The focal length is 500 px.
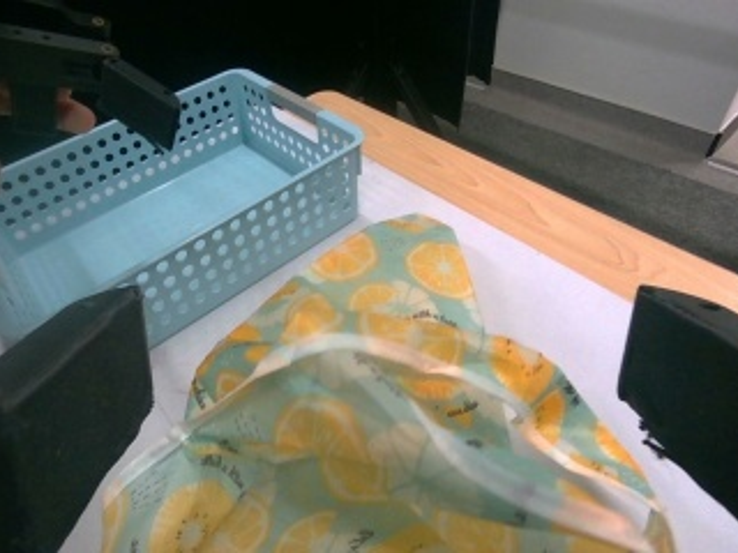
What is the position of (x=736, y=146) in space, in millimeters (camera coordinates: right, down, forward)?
(1074, -382, 1526)

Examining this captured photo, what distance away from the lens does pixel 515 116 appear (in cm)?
175.5

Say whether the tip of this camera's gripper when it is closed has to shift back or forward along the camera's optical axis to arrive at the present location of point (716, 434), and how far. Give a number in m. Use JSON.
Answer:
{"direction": "back", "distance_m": 0.034}

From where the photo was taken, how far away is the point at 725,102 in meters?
1.404

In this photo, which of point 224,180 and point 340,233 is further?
point 224,180

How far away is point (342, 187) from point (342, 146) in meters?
0.038

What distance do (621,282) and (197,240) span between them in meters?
0.331

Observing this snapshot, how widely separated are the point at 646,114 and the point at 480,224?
1419 mm

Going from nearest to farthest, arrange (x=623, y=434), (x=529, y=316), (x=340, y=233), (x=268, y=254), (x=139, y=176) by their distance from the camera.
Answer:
1. (x=623, y=434)
2. (x=529, y=316)
3. (x=268, y=254)
4. (x=340, y=233)
5. (x=139, y=176)

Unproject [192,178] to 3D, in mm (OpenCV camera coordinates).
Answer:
(-188, -104, 521)

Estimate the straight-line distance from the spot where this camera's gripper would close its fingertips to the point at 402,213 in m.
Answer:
0.356

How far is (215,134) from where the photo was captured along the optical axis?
0.532 meters

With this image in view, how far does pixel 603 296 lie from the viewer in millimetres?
370

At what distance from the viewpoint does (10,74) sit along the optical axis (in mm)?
192

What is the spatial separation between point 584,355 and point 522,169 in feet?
4.285

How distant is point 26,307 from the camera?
1.158 feet

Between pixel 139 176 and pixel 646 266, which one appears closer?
pixel 646 266

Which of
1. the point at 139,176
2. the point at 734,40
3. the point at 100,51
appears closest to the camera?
the point at 100,51

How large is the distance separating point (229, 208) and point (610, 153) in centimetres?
142.3

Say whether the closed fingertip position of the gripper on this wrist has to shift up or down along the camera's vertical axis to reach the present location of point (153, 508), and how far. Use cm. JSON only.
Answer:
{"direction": "down", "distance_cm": 9.0}

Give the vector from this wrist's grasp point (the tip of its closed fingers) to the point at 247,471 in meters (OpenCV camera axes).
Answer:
(-0.052, 0.075, 0.093)

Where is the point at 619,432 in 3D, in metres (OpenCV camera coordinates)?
(0.148, 0.092, 0.305)

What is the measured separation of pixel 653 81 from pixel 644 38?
0.127 m

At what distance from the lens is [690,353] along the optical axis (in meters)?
0.083

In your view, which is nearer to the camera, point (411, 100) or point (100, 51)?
point (100, 51)

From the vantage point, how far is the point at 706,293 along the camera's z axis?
1.319 ft

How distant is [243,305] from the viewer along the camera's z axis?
399mm
